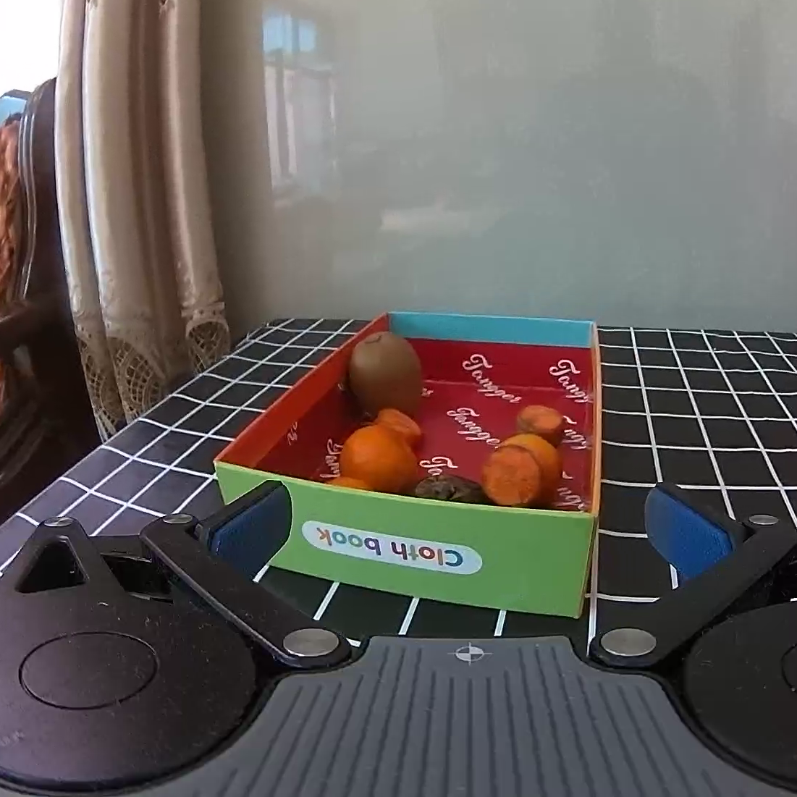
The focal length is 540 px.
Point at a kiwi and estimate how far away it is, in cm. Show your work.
Location: (384, 363)
Endpoints: (385, 331), (385, 407)
Size in the image = 407 - 331 = 76 px
Physical size: about 5.0 cm
Depth = focal length * physical size / size in the image = 540 * 5.0 / 76 = 35.5 cm
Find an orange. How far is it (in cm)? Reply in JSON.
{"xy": [376, 455], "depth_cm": 26.8}
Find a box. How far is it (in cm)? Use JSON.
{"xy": [484, 367], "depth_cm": 42.6}
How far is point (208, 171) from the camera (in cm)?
63.8
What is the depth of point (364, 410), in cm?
35.9
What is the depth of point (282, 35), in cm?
56.1
